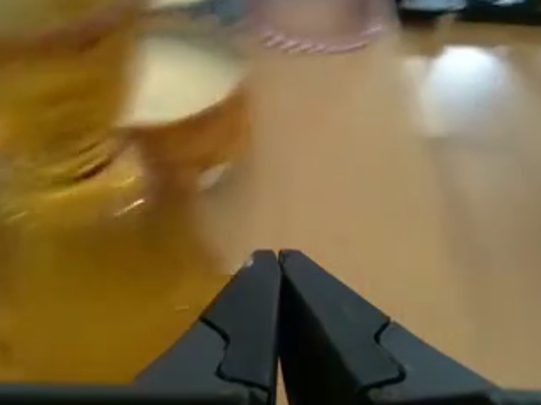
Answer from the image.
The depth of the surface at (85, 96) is 0.09 meters.
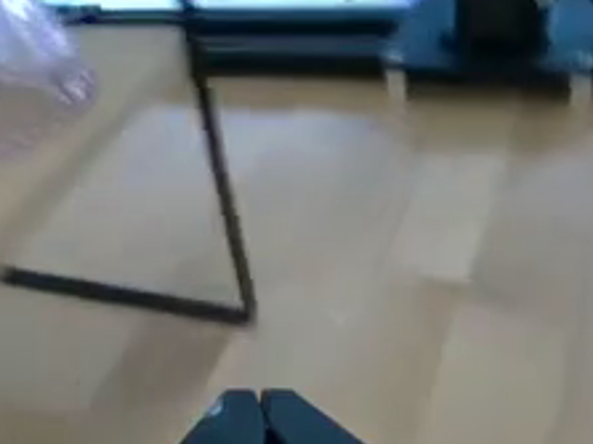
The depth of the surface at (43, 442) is 0.35 meters.
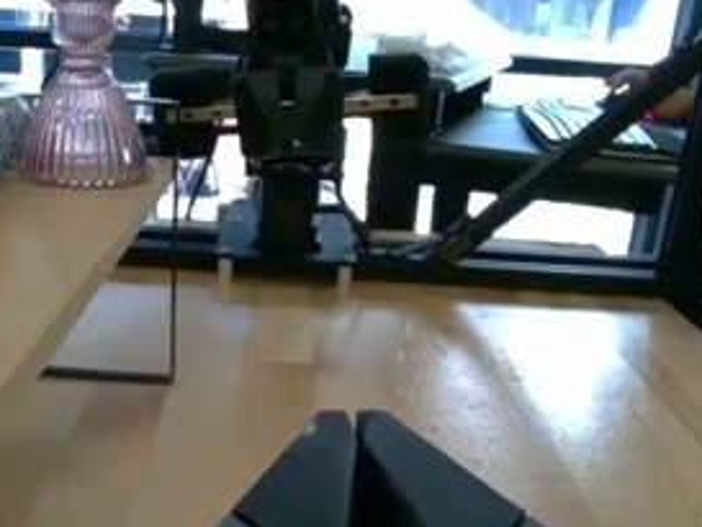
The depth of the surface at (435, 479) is 0.08 meters.
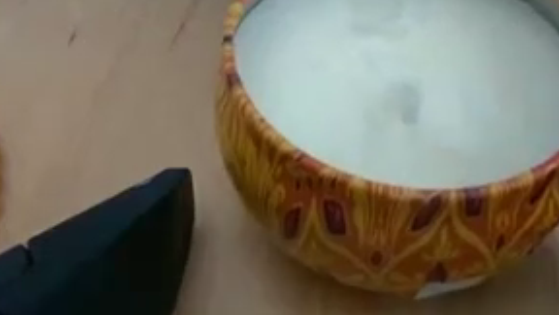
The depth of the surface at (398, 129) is 0.09 meters.
